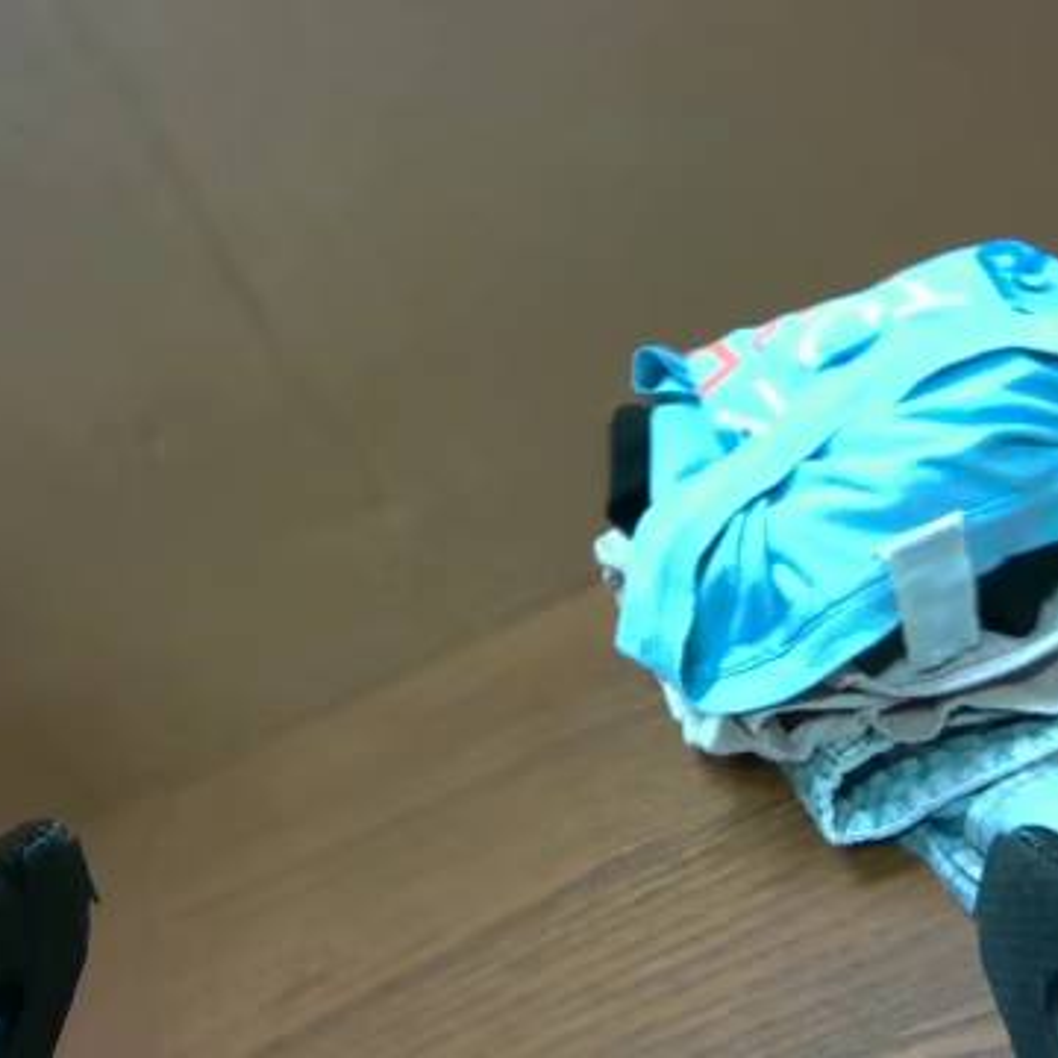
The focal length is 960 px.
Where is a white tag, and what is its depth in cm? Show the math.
Location: (930, 562)
Opposite edges: (898, 601), (975, 582)
Size in the image = sqrt((975 - 898)**2 + (601 - 582)**2) = 79 px
Real size ~ 2.6 cm
Depth = focal length * real size / size in the image = 960 * 2.6 / 79 = 31.6 cm
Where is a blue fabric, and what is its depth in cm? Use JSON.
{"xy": [988, 383], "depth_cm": 30.3}
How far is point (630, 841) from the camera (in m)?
0.42
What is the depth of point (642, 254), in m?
0.55
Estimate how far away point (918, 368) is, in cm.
32.0
